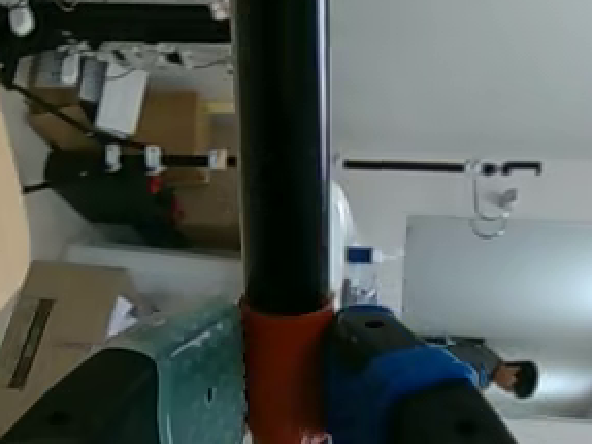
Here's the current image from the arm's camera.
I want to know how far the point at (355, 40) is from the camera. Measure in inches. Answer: Close to 78.8 in.
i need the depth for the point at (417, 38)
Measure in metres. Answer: Around 1.958 m.
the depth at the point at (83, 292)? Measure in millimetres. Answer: The depth is 2009 mm.
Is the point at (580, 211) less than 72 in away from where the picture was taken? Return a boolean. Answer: False
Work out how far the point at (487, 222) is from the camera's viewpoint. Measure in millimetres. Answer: Approximately 2385 mm.
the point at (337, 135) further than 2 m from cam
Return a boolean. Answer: True
